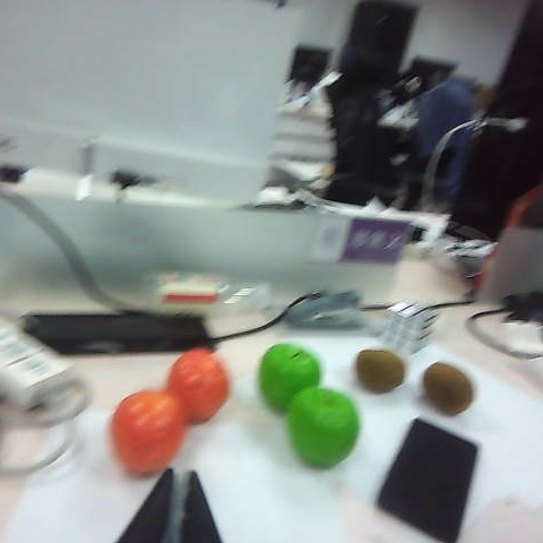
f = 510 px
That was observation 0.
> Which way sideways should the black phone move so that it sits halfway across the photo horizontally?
left
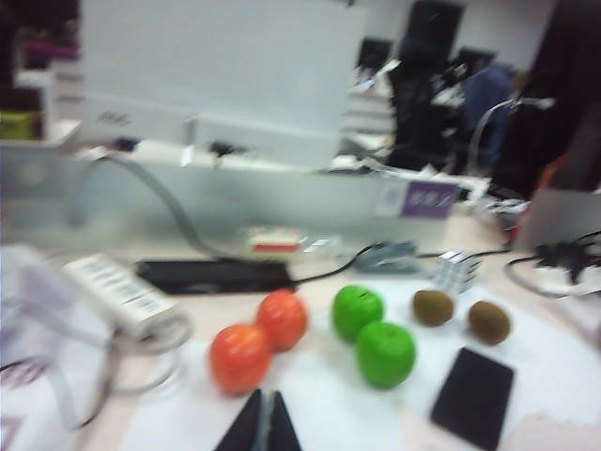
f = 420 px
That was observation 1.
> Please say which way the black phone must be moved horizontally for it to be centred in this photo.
left
